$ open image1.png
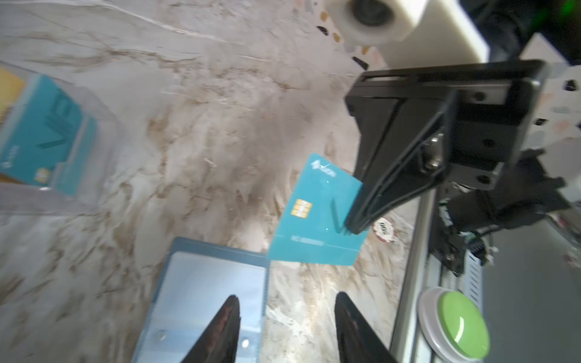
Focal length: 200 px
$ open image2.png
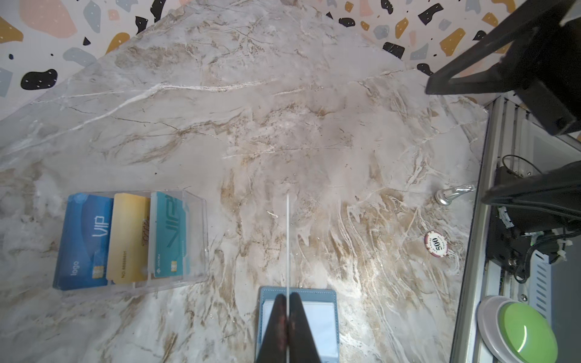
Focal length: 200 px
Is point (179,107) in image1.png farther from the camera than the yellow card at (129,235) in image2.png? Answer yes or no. Yes.
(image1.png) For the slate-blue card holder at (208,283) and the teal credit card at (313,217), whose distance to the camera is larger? The slate-blue card holder.
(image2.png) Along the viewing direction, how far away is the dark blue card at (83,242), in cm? Approximately 20.0 centimeters.
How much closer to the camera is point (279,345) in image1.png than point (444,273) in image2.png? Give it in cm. 11.7 centimeters.
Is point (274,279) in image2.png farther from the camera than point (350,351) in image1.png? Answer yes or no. Yes.
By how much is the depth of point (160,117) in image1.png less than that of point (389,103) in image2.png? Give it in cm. 17.7 centimeters.
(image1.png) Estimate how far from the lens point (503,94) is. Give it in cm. Approximately 10.3 centimeters.
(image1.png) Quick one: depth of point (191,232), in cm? Approximately 21.8 centimeters.
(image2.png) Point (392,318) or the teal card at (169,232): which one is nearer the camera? The teal card at (169,232).
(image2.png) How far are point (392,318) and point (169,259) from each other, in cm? Approximately 29.9 centimeters.
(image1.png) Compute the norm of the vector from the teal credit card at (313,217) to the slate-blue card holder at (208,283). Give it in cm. Approximately 14.2 centimeters.
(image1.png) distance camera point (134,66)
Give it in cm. Approximately 27.7 centimeters.
